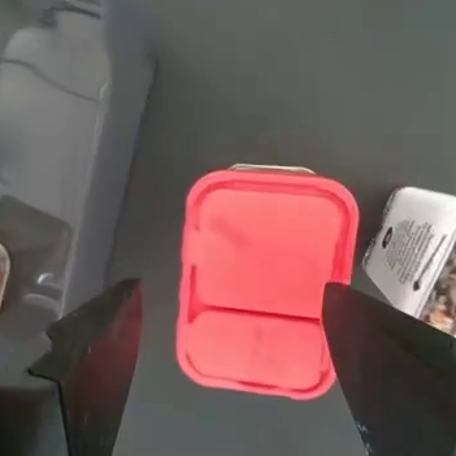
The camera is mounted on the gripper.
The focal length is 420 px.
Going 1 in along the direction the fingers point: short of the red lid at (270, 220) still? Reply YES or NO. NO
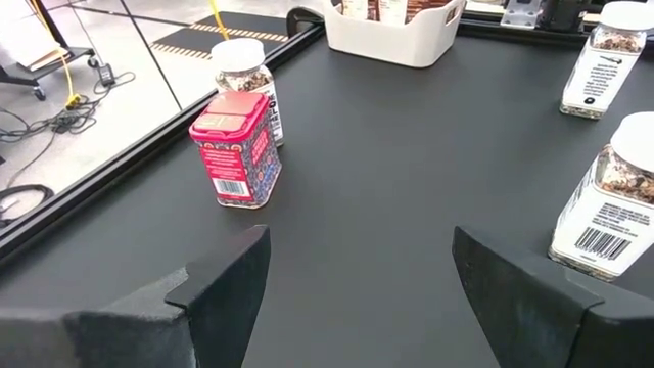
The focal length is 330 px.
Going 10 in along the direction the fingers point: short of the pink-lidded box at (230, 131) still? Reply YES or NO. NO
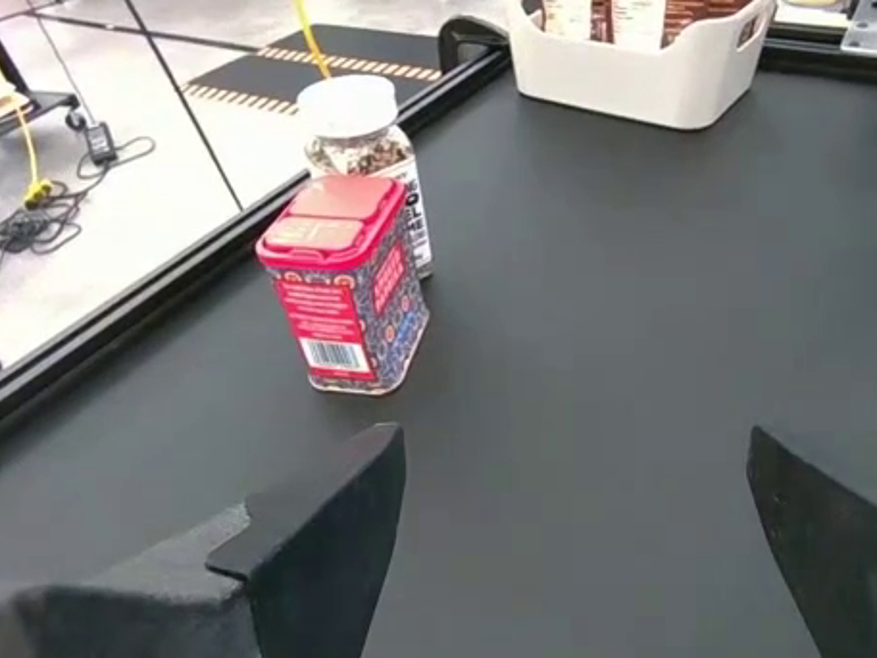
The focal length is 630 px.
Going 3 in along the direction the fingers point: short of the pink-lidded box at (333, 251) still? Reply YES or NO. YES
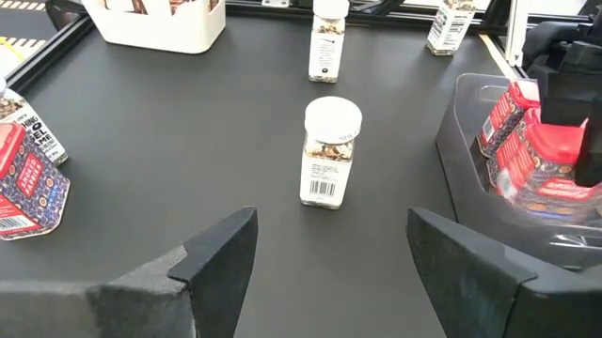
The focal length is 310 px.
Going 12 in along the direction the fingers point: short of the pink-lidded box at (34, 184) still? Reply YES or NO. NO
